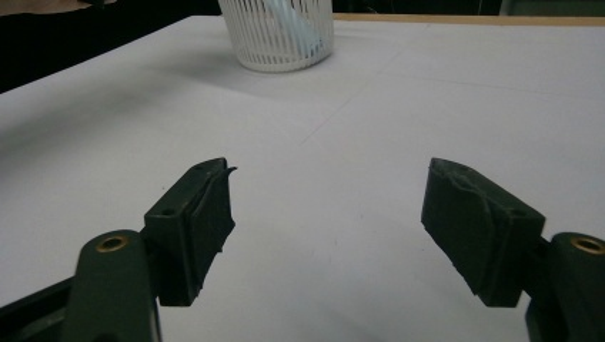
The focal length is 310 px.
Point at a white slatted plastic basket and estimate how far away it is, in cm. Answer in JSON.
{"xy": [280, 29], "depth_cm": 31.2}
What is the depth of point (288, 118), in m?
0.273
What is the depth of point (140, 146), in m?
0.280
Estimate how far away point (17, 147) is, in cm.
31.9
